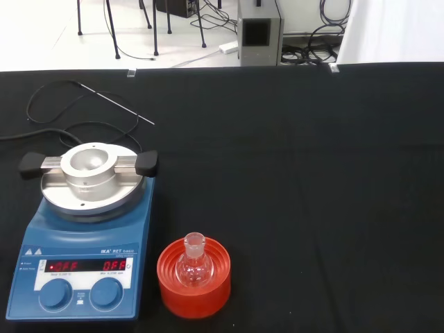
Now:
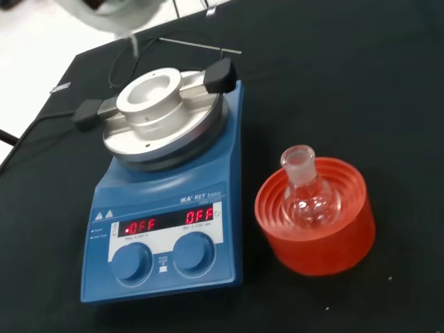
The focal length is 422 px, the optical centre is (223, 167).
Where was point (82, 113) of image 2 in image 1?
[27, 164]
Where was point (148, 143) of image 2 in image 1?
[83, 203]
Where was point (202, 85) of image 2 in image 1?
[133, 167]
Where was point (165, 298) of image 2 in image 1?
[75, 323]
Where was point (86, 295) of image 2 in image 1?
[11, 314]
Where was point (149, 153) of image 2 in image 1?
[82, 211]
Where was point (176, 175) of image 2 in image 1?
[100, 231]
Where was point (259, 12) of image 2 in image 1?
[172, 91]
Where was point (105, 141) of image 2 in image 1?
[43, 191]
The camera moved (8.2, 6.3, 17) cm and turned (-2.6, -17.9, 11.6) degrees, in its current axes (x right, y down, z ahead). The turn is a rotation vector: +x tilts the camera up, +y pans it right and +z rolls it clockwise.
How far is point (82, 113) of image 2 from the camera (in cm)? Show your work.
Match in image 1: (27, 164)
Lens distortion: small
Without the rotation = (27, 164) rotated by (2.6, 17.9, -11.6) degrees = (172, 169)
Shift in x = 172 - 82 = 90 px
Pixels from centre = 172 - 223 = -51 px
Depth = (focal length · move right - pixels from centre · move ahead) / shift = (422 · 8.2 - (-51) · 17) / 90 = (3460.4 - (-867)) / 90 = 4327.4 / 90 = 48.1 cm
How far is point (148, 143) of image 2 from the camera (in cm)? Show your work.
Match in image 1: (83, 203)
Lens distortion: small
Without the rotation = (83, 203) rotated by (2.6, 17.9, -11.6) degrees = (227, 195)
Shift in x = 227 - 148 = 79 px
Pixels from centre = 227 - 223 = 4 px
Depth = (focal length · move right - pixels from centre · move ahead) / shift = (422 · 8.2 - 4 · 17) / 79 = (3460.4 - 68) / 79 = 3392.4 / 79 = 42.9 cm
